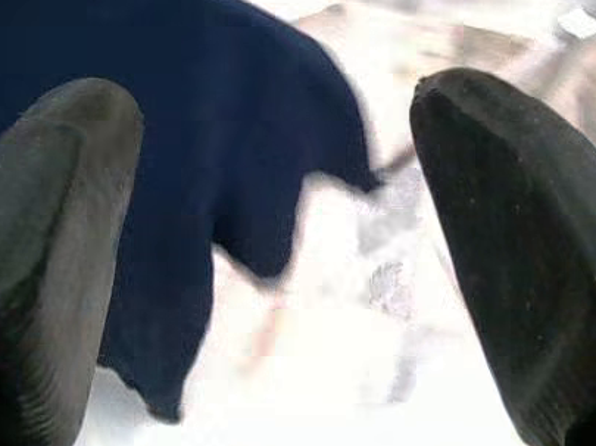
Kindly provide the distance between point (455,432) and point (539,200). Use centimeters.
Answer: 84 centimeters
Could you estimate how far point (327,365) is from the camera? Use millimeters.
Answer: 820 millimeters
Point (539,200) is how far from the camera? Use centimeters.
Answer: 6 centimeters
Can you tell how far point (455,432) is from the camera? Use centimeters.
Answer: 83 centimeters
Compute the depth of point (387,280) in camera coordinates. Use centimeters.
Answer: 89 centimeters
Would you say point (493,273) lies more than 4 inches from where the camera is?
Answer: no
